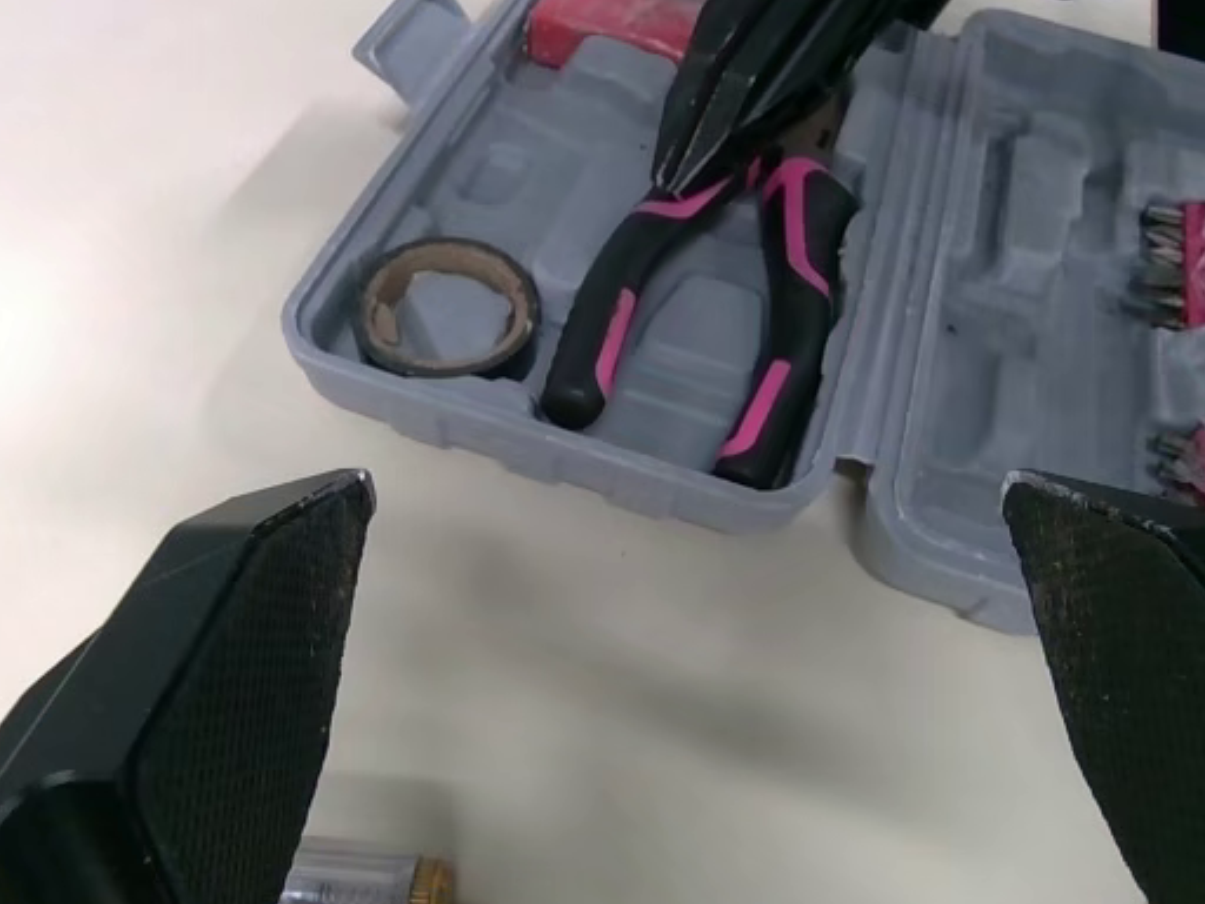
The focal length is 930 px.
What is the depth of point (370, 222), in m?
0.221
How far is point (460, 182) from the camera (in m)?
0.239
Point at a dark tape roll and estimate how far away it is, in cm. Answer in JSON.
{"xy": [474, 260], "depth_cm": 21.9}
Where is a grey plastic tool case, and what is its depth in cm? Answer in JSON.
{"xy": [1008, 149], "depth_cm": 25.0}
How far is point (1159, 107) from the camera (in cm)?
27.2
